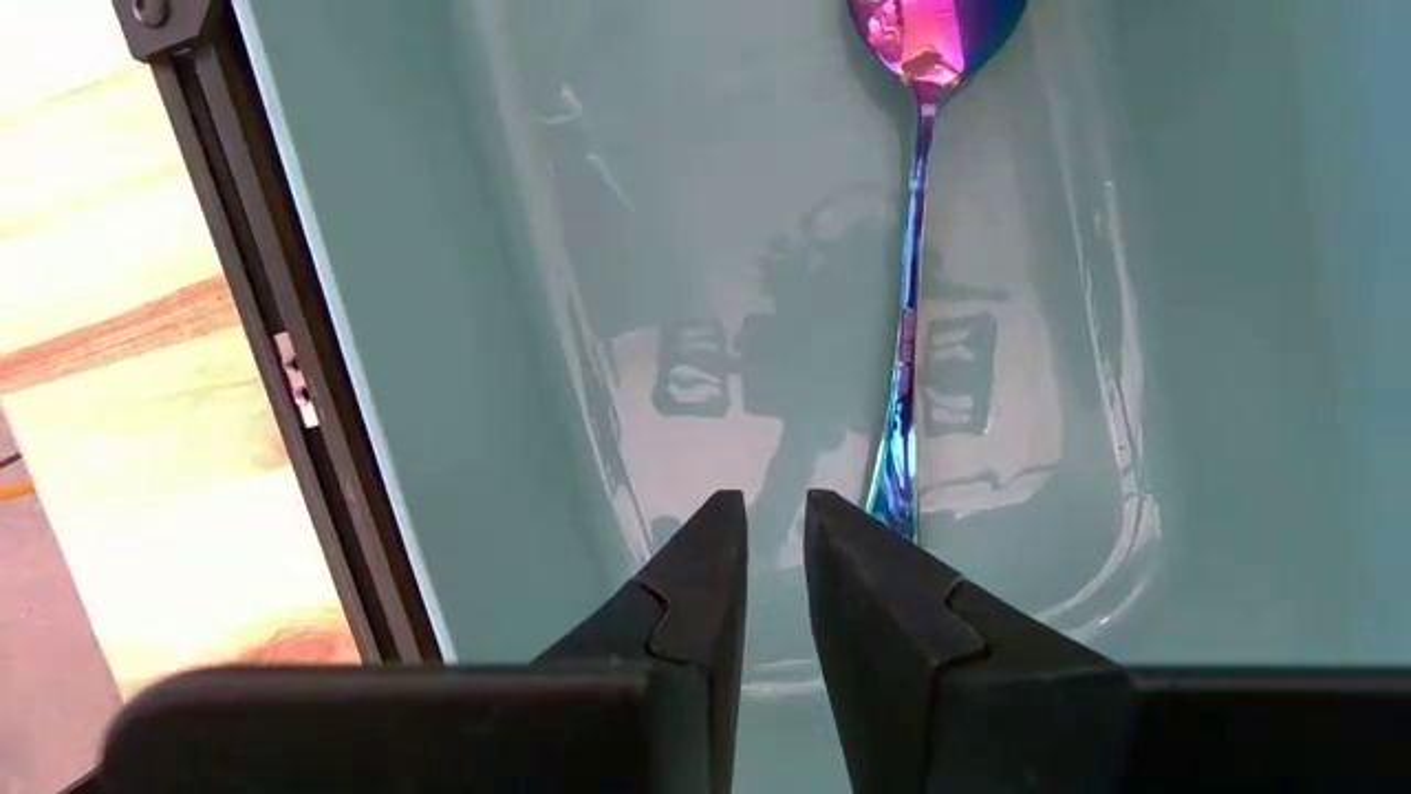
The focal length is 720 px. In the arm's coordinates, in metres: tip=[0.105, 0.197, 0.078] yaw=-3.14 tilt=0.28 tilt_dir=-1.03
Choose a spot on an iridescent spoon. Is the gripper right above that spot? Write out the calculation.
Iridescent spoon: at (933, 40)
Spot straight below the gripper: (797, 441)
Gap right in the image ≈ 0.031 m
Gap up in the image ≈ 0.098 m
Image right, in the arm's axes = (cos(yaw), sin(yaw)) = (cos(-3.14), sin(-3.14)) = (-1.000, -0.002)
Image up, in the arm's axes = (-sin(yaw), cos(yaw)) = (0.002, -1.000)
Move = gap right × image right + gap up × image up = 0.031 × (-1.000, -0.002) + 0.098 × (0.002, -1.000) = (-0.031, -0.098) m
Goal = tip + move = (0.105, 0.197) + (-0.031, -0.098) = (0.074, 0.099) m
Distance to move = √((-0.031)² + (-0.098)²) = 0.103 m
Lined up (within 0.02 m)? 0.103 ≥ 0.02, so no
